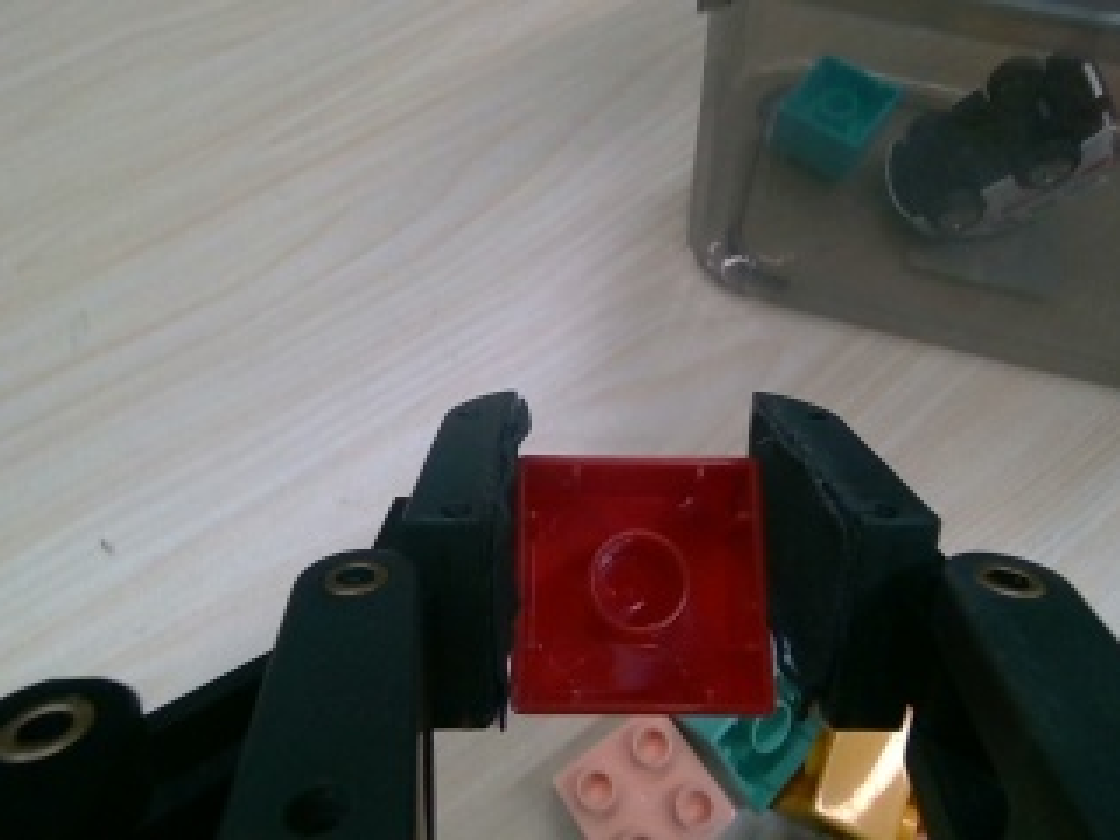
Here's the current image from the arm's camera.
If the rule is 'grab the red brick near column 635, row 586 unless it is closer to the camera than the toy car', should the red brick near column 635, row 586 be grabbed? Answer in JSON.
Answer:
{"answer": "no"}
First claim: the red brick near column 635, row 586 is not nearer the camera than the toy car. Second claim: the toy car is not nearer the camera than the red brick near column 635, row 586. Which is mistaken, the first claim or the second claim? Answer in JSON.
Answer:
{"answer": "the first claim"}
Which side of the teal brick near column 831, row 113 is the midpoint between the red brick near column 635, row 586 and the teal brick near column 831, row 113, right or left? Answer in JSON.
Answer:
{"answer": "left"}
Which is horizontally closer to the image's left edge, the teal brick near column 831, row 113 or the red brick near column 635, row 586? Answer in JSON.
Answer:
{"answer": "the red brick"}
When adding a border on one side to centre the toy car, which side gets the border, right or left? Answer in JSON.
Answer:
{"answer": "right"}
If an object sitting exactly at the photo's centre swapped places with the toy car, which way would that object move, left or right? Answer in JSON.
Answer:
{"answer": "right"}
